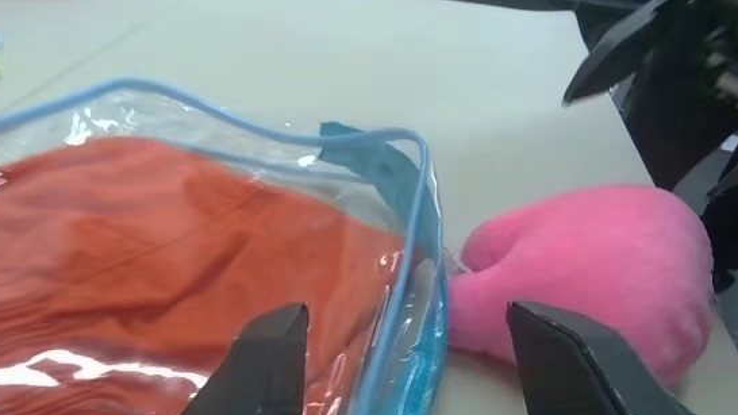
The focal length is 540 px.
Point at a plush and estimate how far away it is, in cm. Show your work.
Location: (615, 253)
Edges: (461, 257), (711, 293)
Span in the image = sqrt((711 - 461)**2 + (293 - 257)**2) = 253 px
Actual span ~ 8.7 cm
Depth = focal length * actual span / span in the image = 540 * 8.7 / 253 = 18.6 cm
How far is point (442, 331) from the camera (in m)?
0.186
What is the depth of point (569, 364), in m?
0.075
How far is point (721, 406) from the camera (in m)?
0.188
